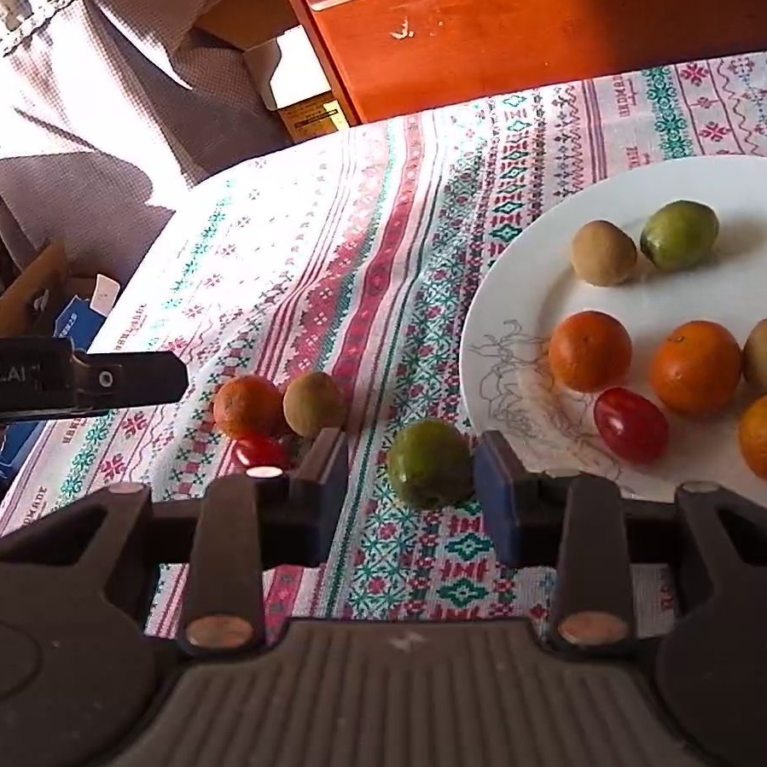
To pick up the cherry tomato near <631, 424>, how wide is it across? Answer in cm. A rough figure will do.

2 cm

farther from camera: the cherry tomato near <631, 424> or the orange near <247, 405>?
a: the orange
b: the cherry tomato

a

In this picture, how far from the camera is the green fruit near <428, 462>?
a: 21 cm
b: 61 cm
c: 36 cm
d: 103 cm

a

